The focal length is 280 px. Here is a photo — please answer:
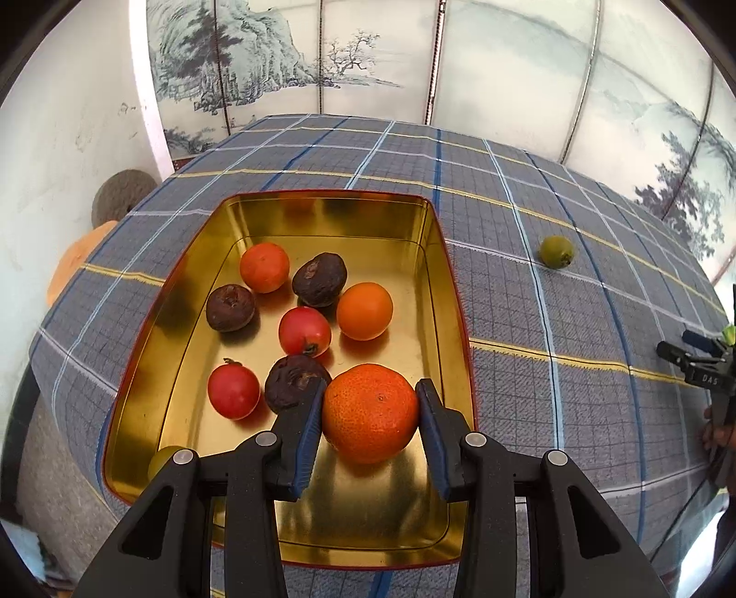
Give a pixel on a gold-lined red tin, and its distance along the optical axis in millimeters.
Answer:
[442, 258], 178 millimeters

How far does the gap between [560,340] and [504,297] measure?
0.061 m

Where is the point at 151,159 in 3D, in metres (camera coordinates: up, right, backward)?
(0.897, -1.289, -1.119)

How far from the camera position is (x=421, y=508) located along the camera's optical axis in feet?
0.405

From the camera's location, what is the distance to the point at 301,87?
34.43 inches

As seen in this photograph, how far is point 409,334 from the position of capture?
19.2 centimetres

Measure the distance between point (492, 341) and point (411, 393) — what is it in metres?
0.111

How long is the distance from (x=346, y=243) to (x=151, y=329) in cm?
17.2

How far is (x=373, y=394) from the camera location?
101mm

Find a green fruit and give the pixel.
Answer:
(163,460)

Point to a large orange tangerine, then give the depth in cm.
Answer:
(370,413), 9.7 cm

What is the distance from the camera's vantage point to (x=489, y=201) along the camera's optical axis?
0.318 meters

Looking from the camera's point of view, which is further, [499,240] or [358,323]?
[499,240]

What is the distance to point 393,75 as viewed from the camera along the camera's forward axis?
2.326 feet

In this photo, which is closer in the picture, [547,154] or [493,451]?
[493,451]

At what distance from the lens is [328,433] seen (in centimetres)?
10.2

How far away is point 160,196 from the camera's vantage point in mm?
317

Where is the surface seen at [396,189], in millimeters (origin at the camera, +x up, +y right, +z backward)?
(145, 32, -315)

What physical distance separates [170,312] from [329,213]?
147mm

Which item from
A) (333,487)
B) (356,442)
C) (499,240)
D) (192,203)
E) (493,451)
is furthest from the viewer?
(192,203)
